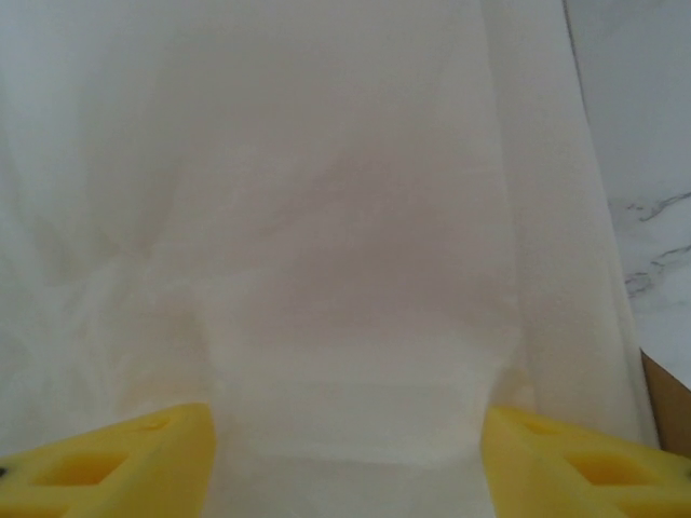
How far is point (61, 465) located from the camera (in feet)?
0.222

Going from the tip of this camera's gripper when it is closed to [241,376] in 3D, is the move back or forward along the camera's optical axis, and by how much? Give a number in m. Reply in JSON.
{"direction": "forward", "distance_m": 0.019}

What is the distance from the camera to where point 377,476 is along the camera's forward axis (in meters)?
0.109

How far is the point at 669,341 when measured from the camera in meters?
0.115

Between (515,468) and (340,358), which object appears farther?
(340,358)

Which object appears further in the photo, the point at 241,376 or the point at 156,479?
the point at 241,376

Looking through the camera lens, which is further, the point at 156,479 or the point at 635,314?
the point at 635,314

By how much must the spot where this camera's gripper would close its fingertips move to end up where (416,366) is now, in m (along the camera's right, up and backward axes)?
(0.017, 0.009, -0.014)

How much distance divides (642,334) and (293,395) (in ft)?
0.316

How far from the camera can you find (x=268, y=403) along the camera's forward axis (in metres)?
0.111

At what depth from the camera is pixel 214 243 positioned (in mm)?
112

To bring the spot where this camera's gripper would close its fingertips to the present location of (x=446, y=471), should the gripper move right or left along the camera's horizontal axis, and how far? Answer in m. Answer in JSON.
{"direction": "right", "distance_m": 0.024}

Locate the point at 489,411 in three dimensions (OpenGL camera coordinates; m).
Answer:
(0.030, -0.032, -0.090)

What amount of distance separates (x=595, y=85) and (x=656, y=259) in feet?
0.155

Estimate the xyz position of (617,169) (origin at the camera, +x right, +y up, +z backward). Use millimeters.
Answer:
(67, 23, -105)

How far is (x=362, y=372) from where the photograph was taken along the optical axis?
0.111m

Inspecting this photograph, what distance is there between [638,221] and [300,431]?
10.2cm

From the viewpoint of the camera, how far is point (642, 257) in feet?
0.360

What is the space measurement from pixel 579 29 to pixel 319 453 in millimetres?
121

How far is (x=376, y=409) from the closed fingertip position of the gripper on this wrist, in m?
0.018

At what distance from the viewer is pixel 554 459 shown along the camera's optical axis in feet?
0.221

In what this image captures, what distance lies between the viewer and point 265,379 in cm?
11.2

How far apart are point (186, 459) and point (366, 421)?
0.152 ft

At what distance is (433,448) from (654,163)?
89 millimetres

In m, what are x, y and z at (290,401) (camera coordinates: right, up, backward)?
(-0.014, -0.037, -0.111)
